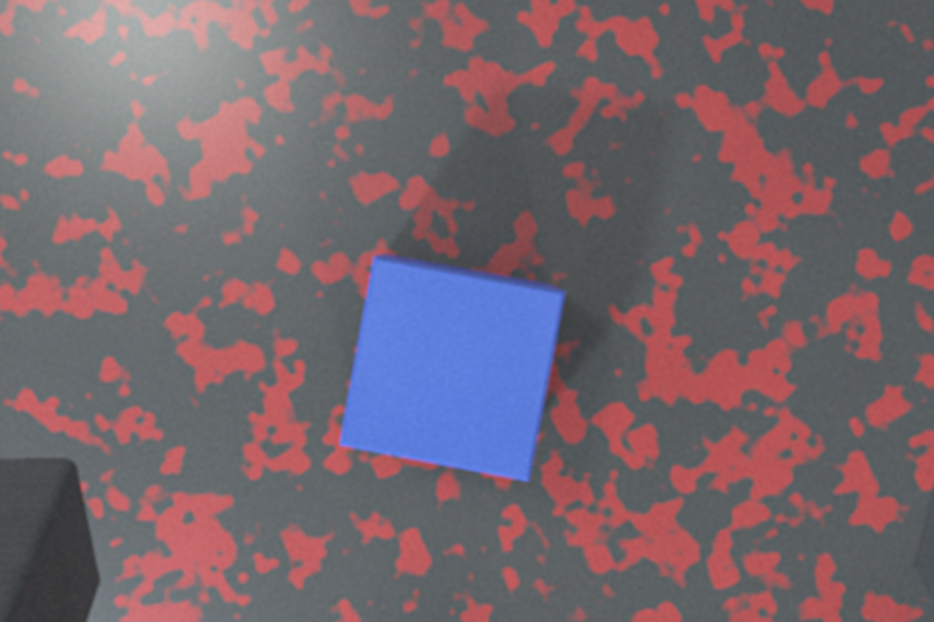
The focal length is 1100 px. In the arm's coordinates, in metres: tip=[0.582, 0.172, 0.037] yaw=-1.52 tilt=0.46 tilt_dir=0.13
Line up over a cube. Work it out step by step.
Cube: pixel (453, 366)
Spot straight below the gripper: (485, 407)
Error right in the image: about -0.006 m
Error up in the image: about 0.008 m
Image right, in the arm's axes = (cos(yaw), sin(yaw)) = (cos(-1.52), sin(-1.52)) = (0.051, -0.999)
Image up, in the arm's axes = (-sin(yaw), cos(yaw)) = (0.999, 0.051)
Move = error right * image right + error up * image up = -0.006 * (0.051, -0.999) + 0.008 * (0.999, 0.051) = (0.008, 0.006) m
New position = tip + move = (0.582, 0.172) + (0.008, 0.006) = (0.590, 0.178) m
Distance to move = sqrt(0.008^2 + 0.006^2) = 0.010 m
Lined up to begin with (within 0.02 m)? 0.010 < 0.02, so yes
